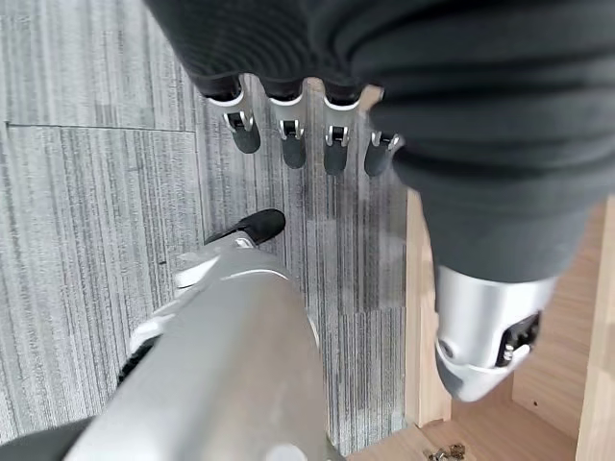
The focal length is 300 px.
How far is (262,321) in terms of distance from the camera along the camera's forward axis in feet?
0.474

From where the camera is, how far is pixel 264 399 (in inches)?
4.63

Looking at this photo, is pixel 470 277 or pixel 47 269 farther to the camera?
pixel 47 269

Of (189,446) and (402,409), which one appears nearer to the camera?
(189,446)

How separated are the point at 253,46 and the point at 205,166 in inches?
22.06

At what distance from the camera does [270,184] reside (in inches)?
24.95

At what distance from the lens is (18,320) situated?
51.9cm

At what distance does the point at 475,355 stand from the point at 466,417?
3.058 ft

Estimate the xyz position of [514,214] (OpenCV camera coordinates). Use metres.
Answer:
(0.035, -0.005, 0.052)

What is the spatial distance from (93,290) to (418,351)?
28.89 inches

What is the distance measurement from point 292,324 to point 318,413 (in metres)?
0.046

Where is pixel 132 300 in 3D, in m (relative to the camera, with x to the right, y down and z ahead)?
(-0.348, 0.105, 0.577)

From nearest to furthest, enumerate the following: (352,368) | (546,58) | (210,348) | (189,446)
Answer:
(546,58) < (189,446) < (210,348) < (352,368)

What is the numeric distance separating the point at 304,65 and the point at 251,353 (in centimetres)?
10.5

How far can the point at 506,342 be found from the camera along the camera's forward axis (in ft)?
0.237

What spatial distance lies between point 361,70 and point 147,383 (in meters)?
0.110

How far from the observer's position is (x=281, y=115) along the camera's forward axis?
14.7 cm

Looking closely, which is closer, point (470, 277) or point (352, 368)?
point (470, 277)

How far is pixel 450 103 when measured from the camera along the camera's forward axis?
0.051 m

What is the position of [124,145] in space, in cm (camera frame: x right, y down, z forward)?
(-33.8, -17.7, 54.0)

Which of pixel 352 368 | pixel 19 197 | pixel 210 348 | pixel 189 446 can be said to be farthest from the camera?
pixel 352 368

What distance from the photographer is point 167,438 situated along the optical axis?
0.085 m

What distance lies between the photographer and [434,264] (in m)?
0.076
